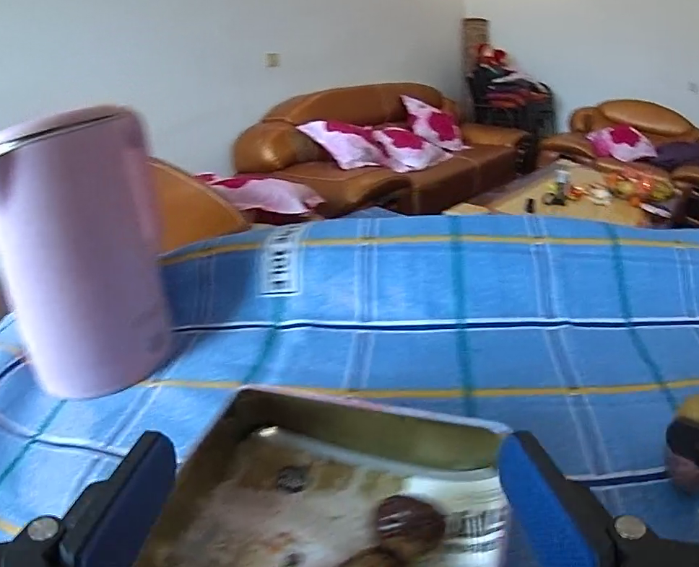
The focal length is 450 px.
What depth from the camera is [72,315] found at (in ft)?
0.911

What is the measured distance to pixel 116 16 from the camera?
1682 millimetres

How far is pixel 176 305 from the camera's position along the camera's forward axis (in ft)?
1.337

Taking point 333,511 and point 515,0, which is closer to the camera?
point 333,511

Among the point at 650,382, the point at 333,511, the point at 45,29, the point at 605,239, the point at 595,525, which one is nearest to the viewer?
the point at 595,525

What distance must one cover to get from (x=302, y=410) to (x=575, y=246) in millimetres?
284

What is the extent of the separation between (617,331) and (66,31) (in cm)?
232.8

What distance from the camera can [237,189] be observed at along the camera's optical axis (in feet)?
4.481

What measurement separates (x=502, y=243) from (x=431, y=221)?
6.8cm

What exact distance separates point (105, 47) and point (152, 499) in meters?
2.322

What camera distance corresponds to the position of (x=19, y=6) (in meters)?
1.293

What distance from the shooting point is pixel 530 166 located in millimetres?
3306

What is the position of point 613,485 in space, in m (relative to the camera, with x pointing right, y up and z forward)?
(0.152, -0.111, 0.200)

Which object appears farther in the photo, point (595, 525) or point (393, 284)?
point (393, 284)

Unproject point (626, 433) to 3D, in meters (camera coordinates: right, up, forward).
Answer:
(0.179, -0.092, 0.231)

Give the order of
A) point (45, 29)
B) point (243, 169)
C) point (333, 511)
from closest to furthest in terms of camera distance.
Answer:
point (333, 511) < point (45, 29) < point (243, 169)

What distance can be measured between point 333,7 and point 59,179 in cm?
307.6

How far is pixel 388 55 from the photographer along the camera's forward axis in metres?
3.171

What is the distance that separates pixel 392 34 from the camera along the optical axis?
123.86 inches

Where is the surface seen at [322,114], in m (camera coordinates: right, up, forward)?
(-0.154, 1.007, 2.488)

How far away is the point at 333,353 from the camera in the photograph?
337 millimetres

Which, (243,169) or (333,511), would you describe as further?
(243,169)

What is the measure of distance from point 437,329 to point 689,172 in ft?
10.465
